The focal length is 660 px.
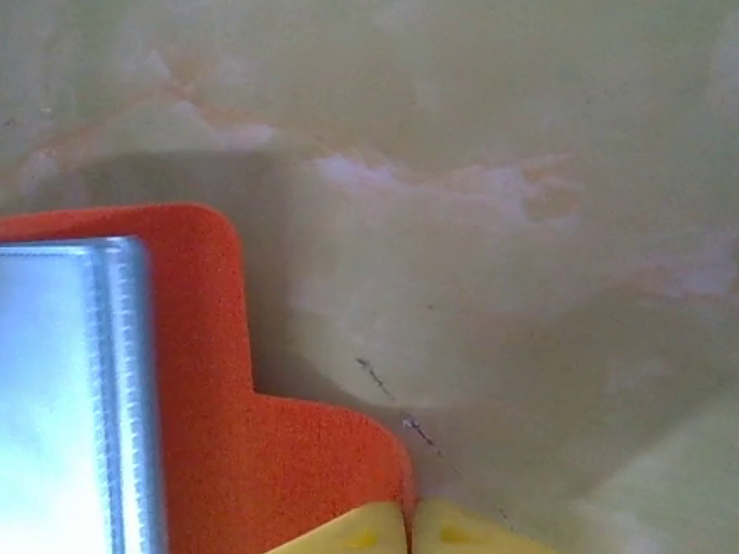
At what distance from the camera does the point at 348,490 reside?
0.105 m

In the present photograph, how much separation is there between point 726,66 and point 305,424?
0.264ft

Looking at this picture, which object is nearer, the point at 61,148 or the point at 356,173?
the point at 356,173

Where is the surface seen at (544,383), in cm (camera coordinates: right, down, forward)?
(2.6, 1.6, 9.6)

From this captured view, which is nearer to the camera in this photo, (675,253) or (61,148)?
(675,253)

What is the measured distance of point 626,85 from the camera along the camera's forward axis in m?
0.090

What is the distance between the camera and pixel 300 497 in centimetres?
10.7

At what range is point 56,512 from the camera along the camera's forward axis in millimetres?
111

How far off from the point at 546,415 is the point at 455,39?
0.058 metres

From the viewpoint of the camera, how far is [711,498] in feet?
0.288

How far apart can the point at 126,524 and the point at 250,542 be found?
0.79 inches

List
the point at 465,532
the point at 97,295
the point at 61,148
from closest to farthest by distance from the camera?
the point at 465,532 < the point at 97,295 < the point at 61,148

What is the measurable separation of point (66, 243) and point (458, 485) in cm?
7.2

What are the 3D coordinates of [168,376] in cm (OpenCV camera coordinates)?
(-3.3, 1.7, 11.2)

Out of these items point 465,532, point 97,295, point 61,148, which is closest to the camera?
point 465,532

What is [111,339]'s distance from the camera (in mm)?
104

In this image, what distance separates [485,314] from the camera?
0.099 meters

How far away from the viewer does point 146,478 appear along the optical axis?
107 millimetres

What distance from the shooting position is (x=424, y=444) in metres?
0.103

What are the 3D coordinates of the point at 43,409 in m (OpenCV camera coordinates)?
(-0.053, 0.022, 0.109)

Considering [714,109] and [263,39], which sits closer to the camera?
[714,109]

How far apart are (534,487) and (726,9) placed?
7.2 centimetres

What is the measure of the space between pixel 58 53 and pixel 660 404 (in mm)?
124
